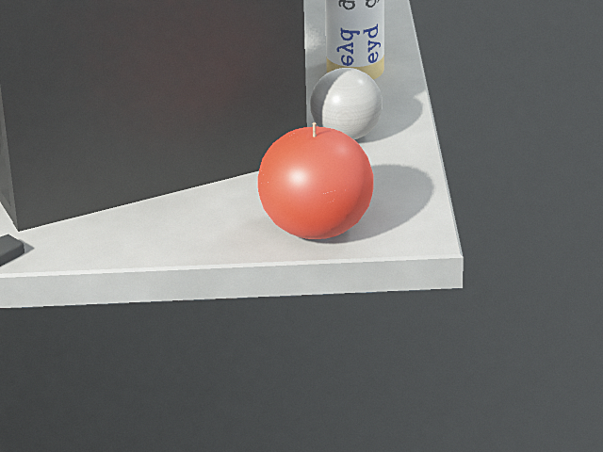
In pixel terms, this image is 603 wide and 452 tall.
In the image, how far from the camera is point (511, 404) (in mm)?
2222

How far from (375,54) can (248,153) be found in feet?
0.596

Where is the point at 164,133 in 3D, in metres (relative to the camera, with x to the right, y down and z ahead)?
(-0.101, -0.069, 1.405)

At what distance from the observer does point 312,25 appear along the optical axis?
1.669 metres

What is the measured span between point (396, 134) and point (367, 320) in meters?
0.891

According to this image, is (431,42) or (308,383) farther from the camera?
(431,42)

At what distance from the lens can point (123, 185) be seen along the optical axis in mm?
1412

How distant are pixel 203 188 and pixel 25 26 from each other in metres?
0.202

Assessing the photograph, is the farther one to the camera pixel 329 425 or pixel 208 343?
pixel 208 343

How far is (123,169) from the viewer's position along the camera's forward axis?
4.612 feet

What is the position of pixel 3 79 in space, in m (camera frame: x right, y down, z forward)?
(-0.208, -0.102, 1.327)

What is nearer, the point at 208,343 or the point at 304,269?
the point at 304,269

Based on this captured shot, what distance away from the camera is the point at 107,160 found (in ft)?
4.579

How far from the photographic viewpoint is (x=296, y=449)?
7.088ft

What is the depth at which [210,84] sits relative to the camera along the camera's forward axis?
4.599 feet

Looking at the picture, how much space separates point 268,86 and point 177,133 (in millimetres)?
78

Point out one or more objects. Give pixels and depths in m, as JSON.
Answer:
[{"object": "ball", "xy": [347, 102], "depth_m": 1.458}]

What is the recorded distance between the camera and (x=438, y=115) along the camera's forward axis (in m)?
2.816
